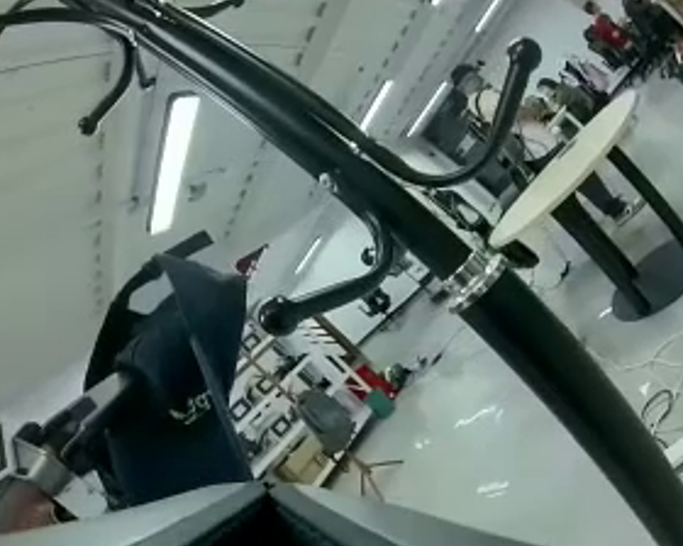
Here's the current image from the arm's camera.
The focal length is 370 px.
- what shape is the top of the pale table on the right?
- round
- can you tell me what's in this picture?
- it's a tilted view of a big bright room with a black pole with curved hooks, a dark blue item with light lettering, a pale table, and people and cluttered shelves in the background.
- In this picture, how far from the camera is pixel (564, 379) (mm)? Answer in a sentence.
- From the lens, pixel (564, 379) is about 224 mm away.
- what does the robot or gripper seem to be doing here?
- it seems to be handling a dark cap near a coat rack, maybe to hang it up or take it down.
- How far is the cap at (171, 381) from me, looking through this camera (mm)? Answer in a sentence.
- The camera is separated from the cap at (171, 381) by 303 mm.
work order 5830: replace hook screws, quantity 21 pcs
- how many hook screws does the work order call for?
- 21 pcs
- Identify whichever of the slanting rack pole at (525, 332) and pixel (115, 201) lies farther from the camera. Answer in a sentence.
- Between the slanting rack pole at (525, 332) and pixel (115, 201), the greater distance from the camera belongs to pixel (115, 201).
